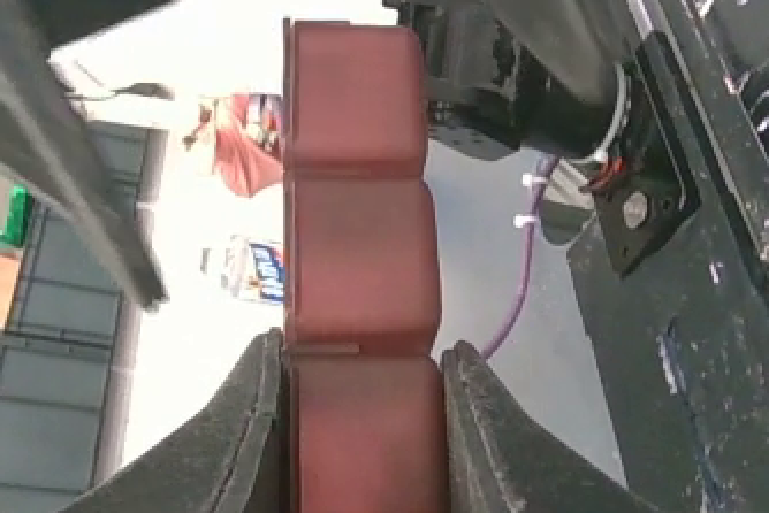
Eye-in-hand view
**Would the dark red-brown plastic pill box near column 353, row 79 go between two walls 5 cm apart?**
Yep

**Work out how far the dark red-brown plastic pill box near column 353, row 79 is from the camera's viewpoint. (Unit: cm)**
14.4 cm

